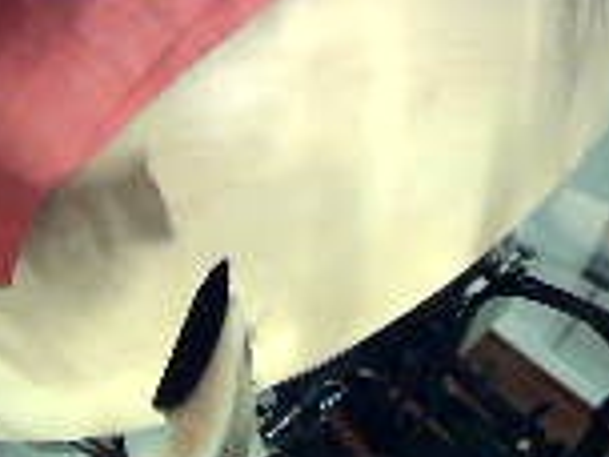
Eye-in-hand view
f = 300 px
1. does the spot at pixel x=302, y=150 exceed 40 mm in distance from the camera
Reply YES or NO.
YES
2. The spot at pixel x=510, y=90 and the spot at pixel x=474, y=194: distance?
70 mm
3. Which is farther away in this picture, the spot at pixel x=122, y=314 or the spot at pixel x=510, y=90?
The spot at pixel x=510, y=90
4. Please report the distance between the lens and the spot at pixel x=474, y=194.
183 mm
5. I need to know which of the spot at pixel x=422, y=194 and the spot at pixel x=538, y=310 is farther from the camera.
The spot at pixel x=538, y=310
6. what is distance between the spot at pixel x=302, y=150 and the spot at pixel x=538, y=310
1777 mm
